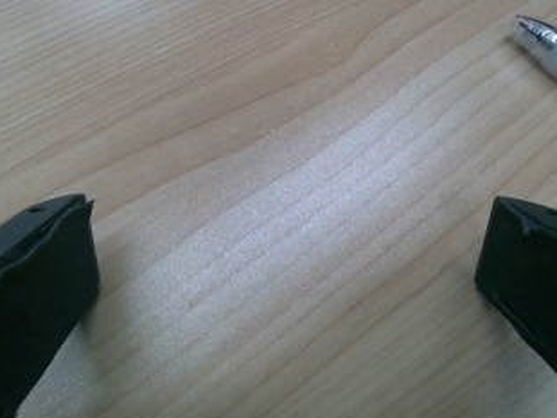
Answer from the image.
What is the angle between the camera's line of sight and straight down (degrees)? 23
